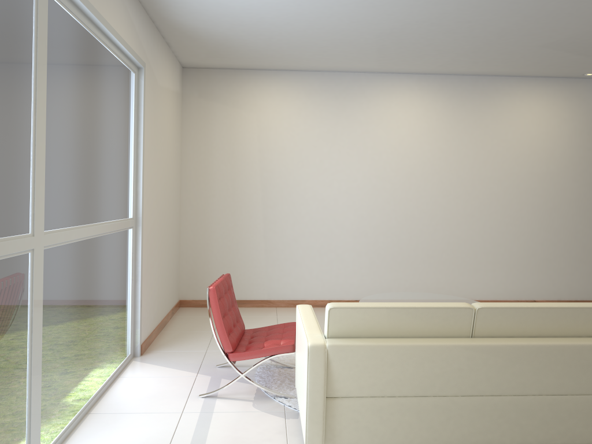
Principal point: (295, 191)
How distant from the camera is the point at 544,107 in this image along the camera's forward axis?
710 centimetres

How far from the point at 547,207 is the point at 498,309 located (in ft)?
16.5

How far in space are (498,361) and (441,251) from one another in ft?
14.6

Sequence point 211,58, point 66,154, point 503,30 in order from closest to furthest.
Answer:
point 66,154, point 503,30, point 211,58

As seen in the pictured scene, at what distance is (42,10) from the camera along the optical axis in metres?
2.71

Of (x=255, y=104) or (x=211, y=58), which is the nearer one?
(x=211, y=58)

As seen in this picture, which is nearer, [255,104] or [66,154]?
[66,154]

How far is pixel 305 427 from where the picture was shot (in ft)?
8.66

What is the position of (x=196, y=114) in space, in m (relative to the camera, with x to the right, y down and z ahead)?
(-1.33, -1.03, 6.83)

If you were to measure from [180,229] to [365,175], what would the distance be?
2.59 m

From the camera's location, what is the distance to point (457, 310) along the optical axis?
106 inches

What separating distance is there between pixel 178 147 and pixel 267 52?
1.68 metres

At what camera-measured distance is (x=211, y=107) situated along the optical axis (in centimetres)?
684

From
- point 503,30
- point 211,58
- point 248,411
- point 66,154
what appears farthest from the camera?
point 211,58

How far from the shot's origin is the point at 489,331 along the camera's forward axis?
8.95ft

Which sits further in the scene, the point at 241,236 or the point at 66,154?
the point at 241,236

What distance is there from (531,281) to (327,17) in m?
4.69

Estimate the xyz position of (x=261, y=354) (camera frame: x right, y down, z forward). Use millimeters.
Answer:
(-256, 1188, 3747)

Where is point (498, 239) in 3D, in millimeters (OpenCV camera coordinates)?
(2789, 659, 7044)

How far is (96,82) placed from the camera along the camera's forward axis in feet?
11.9

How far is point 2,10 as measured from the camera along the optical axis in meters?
2.32

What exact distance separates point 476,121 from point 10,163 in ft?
19.9

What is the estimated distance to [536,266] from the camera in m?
7.07
